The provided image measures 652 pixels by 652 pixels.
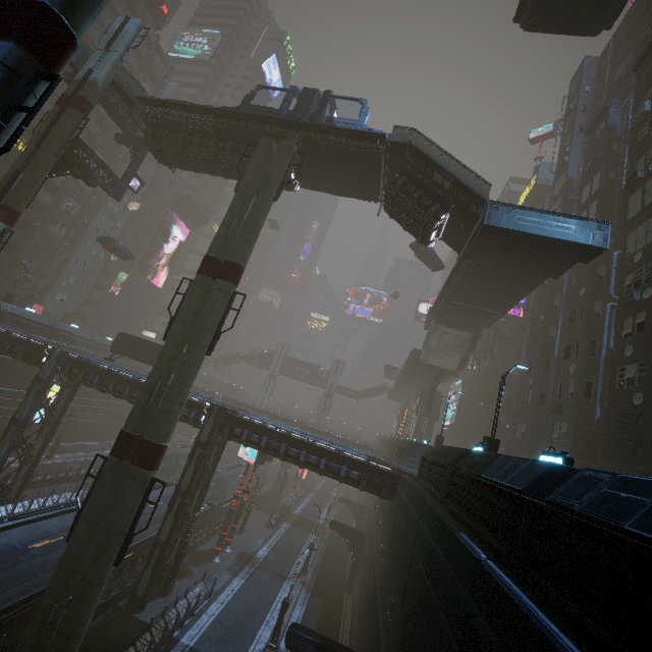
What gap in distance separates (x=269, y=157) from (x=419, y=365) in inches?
1129

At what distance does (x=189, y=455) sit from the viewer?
21.1 metres

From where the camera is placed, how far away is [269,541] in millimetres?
34000

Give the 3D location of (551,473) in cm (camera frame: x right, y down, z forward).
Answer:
(454, 296, 656)

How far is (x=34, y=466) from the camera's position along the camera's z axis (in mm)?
24719

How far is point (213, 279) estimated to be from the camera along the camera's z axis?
1662 cm

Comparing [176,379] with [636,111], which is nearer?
[176,379]

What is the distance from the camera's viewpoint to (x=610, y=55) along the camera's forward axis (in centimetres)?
3509

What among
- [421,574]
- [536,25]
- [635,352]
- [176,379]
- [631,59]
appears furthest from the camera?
[631,59]

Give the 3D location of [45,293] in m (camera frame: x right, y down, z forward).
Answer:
(-41.00, -4.69, 47.62)

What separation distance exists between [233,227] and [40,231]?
46.2m

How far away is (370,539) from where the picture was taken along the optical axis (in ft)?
87.6

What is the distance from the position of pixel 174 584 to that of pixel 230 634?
5430 millimetres

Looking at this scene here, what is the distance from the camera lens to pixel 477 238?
61.2ft

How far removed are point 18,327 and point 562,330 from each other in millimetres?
52171

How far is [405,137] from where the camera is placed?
780 inches

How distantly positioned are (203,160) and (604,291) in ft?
101

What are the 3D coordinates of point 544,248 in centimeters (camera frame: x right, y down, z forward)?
(1180, -421, 1761)

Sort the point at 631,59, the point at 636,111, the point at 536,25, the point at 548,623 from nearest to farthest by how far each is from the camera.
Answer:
the point at 548,623 < the point at 536,25 < the point at 636,111 < the point at 631,59

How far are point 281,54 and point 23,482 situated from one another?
91473 mm

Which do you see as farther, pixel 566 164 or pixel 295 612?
pixel 566 164

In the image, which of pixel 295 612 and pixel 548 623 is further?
pixel 295 612

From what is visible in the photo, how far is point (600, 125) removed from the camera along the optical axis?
96.3 feet
